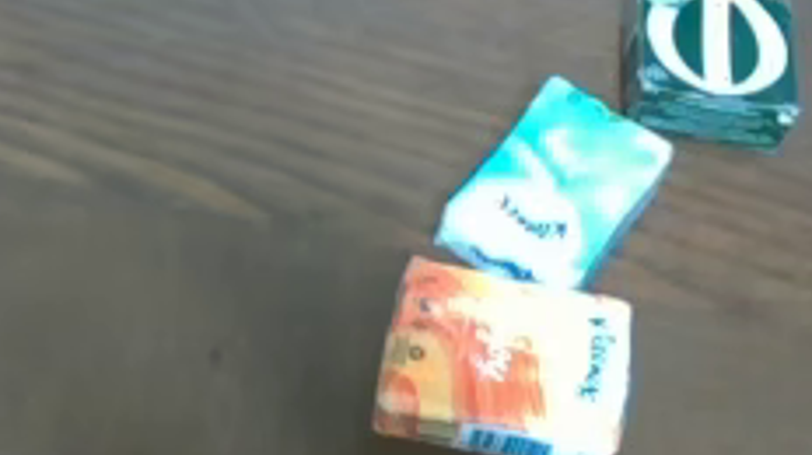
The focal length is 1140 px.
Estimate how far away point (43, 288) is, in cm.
35.8
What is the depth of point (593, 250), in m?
0.373
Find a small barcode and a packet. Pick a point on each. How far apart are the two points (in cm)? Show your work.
Small barcode: pixel (526, 449), depth ≈ 34.7 cm
Packet: pixel (502, 383), depth ≈ 34.3 cm
Offset in the image plane ≈ 2.2 cm
Depth offset = 34.7 - 34.3 = 0.4 cm
Straight-line distance = sqrt(offset in the image plane^2 + depth offset^2) = sqrt(2.2^2 + 0.4^2) = 2.2 cm
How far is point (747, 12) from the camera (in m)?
0.442
